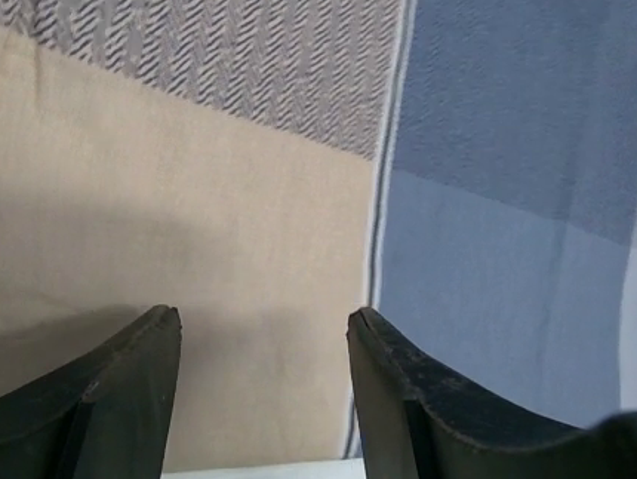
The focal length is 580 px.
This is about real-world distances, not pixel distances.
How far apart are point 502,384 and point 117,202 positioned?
0.20 m

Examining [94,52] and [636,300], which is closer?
[94,52]

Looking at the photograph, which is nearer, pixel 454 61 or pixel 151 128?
pixel 151 128

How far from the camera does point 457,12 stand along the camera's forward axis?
0.756 feet

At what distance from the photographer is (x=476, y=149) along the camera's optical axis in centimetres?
24.3

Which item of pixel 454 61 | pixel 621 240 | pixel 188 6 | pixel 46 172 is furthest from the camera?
pixel 621 240

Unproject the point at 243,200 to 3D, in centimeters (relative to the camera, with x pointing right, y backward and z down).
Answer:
(-2.2, -16.9, -1.1)

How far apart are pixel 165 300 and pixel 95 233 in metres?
0.03

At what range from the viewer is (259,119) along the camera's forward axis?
0.565ft

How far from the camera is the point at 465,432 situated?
68mm

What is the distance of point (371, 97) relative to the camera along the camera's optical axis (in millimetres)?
202

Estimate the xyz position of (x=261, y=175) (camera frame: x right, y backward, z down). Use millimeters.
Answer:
(-17, -173, -19)

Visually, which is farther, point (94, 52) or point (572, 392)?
point (572, 392)

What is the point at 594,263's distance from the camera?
0.32 m

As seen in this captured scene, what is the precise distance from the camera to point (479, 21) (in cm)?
23.9

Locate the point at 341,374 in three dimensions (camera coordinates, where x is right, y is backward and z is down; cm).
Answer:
(0.8, -19.8, 4.6)

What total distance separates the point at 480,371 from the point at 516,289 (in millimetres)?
42

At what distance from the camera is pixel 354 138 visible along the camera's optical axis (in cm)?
19.8

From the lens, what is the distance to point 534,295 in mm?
278

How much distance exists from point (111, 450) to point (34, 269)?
0.190 feet

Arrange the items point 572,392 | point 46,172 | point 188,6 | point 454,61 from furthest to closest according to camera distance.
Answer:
1. point 572,392
2. point 454,61
3. point 188,6
4. point 46,172

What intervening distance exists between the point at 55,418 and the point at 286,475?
5.00 inches

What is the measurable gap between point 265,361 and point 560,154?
7.44 inches
